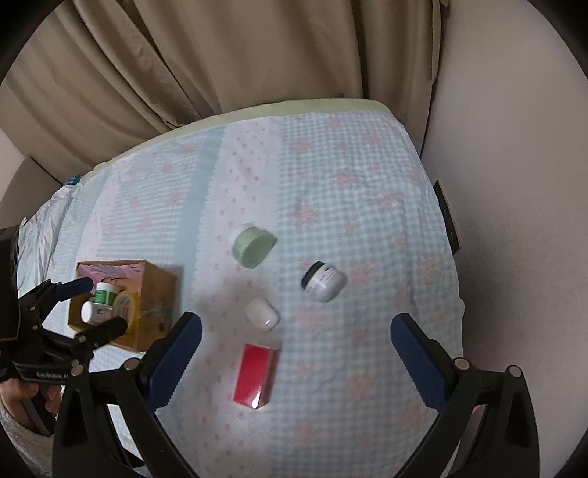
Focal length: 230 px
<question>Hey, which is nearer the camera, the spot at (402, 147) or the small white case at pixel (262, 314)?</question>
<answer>The small white case at pixel (262, 314)</answer>
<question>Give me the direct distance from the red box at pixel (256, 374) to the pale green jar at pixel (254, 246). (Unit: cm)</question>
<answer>About 19.9 cm</answer>
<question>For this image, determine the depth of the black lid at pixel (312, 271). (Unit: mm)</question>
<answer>About 332 mm</answer>
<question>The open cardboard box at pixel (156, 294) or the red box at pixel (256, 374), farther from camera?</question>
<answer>The open cardboard box</answer>
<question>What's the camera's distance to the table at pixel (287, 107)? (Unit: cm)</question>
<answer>About 56.2 cm</answer>
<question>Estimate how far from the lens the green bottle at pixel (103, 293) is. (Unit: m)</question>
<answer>About 0.364 m</answer>
